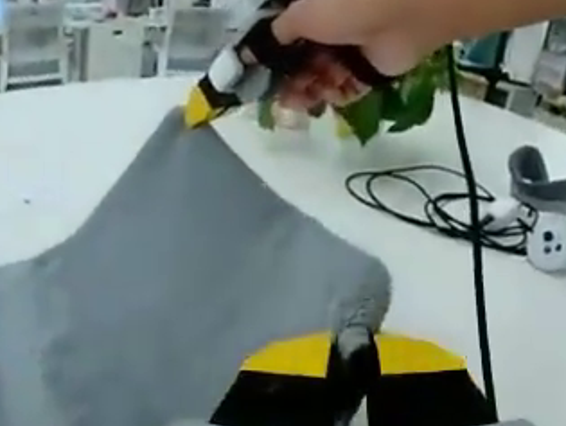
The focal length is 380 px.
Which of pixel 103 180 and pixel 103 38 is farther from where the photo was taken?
pixel 103 38

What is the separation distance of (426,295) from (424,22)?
0.286 metres

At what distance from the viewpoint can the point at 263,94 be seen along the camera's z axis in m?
0.296

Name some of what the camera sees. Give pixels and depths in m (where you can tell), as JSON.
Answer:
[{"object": "white controller", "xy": [561, 245], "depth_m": 0.411}, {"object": "grey towel", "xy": [148, 299]}]

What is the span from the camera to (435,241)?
18.78 inches

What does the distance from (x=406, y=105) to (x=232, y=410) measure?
1.776ft

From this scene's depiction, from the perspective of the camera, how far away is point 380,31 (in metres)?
0.219

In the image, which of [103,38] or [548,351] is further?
[103,38]

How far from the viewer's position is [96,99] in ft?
2.658

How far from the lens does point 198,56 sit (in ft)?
8.497

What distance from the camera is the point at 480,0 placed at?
0.546 ft

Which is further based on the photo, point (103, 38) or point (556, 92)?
point (556, 92)

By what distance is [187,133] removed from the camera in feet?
1.034

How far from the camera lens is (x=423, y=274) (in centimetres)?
41.6

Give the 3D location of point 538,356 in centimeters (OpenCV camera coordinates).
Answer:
(24.2, 15.5, 30.0)

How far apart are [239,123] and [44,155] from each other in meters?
0.408

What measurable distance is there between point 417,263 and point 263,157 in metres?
0.332

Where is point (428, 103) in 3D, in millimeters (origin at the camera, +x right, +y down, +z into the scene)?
(223, -169, 543)
